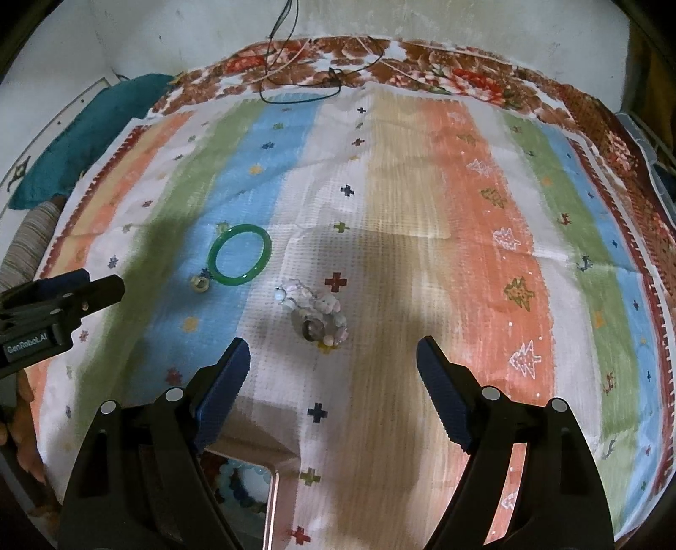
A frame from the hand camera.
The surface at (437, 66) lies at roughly forty-eight centimetres from the camera.
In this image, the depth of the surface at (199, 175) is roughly thirty-five centimetres.
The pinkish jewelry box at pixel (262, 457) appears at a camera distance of thirteen centimetres.
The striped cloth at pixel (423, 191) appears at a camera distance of twenty-nine centimetres.
